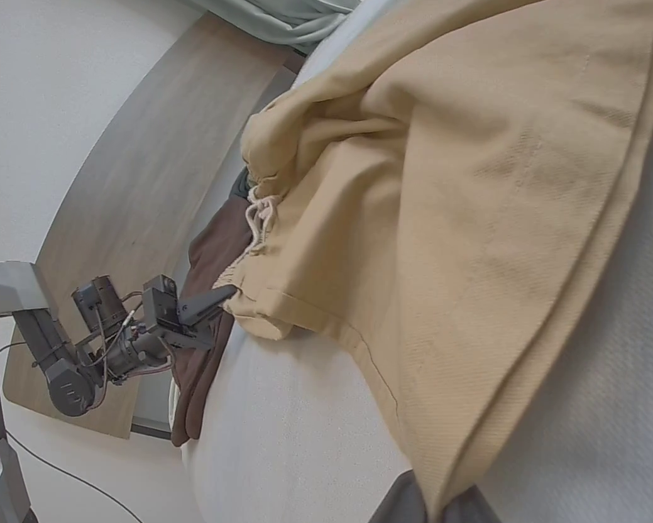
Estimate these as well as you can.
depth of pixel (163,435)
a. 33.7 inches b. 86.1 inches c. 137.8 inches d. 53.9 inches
a
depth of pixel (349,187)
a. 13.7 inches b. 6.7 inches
b
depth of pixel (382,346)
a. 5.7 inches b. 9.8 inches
a
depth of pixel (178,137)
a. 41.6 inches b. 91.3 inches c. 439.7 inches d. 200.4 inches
a
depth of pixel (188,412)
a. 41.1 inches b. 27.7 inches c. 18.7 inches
c
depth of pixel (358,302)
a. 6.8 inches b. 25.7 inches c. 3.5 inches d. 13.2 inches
a
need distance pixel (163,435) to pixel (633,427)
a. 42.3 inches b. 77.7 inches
a
